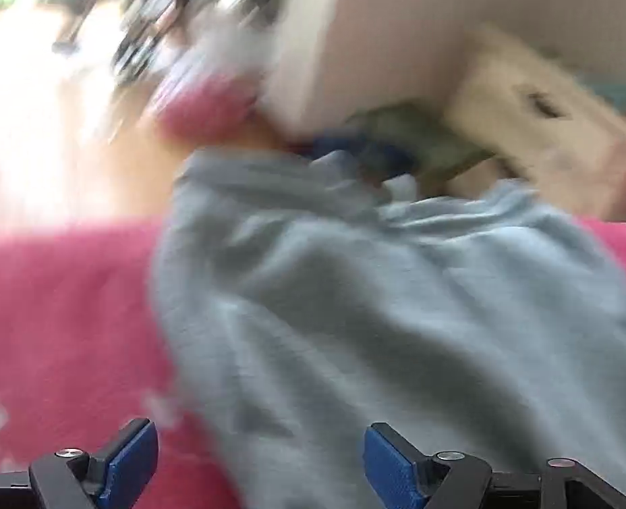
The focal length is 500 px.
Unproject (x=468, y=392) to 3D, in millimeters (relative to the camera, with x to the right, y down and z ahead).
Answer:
(83, 70, 250)

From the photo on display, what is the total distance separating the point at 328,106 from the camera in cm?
131.4

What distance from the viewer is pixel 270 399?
208 millimetres

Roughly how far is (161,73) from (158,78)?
0.186ft

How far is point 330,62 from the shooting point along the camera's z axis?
4.006 ft

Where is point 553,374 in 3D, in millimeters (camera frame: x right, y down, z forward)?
(151, 70, 283)

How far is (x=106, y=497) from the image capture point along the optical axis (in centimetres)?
8.3

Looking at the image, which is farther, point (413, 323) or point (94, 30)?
point (94, 30)

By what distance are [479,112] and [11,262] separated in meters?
1.179

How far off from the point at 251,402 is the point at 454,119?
1.217m

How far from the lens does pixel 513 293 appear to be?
318 millimetres

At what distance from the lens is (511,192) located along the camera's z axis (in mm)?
407

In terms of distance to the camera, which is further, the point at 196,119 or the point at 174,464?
the point at 196,119

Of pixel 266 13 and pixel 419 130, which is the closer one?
pixel 419 130

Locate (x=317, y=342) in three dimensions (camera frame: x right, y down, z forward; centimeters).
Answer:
(0.2, 4.3, 24.6)

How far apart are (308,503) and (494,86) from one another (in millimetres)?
1176

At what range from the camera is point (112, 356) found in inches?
8.62

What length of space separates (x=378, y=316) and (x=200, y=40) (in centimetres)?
127.1

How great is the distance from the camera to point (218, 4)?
1.276m

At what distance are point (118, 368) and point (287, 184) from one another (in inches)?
5.94

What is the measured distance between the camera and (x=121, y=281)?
251mm

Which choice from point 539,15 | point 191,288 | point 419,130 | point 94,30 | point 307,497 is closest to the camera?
point 307,497

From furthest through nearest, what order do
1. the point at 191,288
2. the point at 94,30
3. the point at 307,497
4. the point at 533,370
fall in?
the point at 94,30, the point at 533,370, the point at 191,288, the point at 307,497
